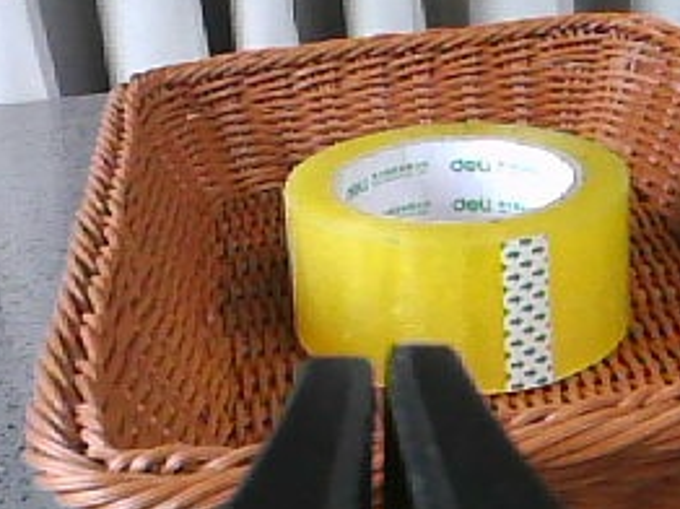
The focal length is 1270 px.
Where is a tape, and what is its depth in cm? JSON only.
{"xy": [478, 237], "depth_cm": 36.0}
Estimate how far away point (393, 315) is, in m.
0.37
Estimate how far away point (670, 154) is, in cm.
50.3
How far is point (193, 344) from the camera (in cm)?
38.8
